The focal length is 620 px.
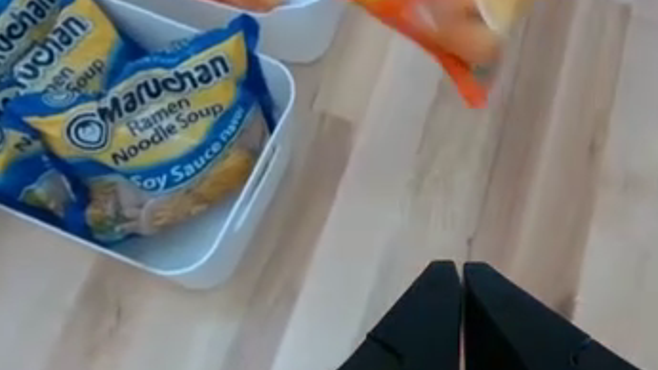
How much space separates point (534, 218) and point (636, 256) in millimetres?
74

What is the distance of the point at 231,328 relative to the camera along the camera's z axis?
400 mm

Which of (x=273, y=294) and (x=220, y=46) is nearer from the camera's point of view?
(x=220, y=46)

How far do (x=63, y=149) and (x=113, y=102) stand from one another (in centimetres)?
3.5

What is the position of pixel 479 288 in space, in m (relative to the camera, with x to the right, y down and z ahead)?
(0.023, 0.016, 0.091)

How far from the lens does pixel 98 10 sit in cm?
39.2

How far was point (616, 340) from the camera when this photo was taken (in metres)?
0.385

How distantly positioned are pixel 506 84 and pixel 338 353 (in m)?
0.233

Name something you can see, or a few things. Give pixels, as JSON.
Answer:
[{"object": "blue tray", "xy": [199, 246]}]

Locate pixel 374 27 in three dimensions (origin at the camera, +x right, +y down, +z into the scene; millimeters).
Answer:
(37, -123, 482)

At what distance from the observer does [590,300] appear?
1.300 feet

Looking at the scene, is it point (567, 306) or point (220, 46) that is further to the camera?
point (567, 306)

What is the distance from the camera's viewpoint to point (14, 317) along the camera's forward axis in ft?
1.340

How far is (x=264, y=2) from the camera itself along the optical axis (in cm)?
44.6

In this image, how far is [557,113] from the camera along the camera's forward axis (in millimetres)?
449

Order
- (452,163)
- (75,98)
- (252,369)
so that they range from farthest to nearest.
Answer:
(452,163), (252,369), (75,98)

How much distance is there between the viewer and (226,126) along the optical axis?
0.376 meters

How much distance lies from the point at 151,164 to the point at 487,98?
0.802 feet
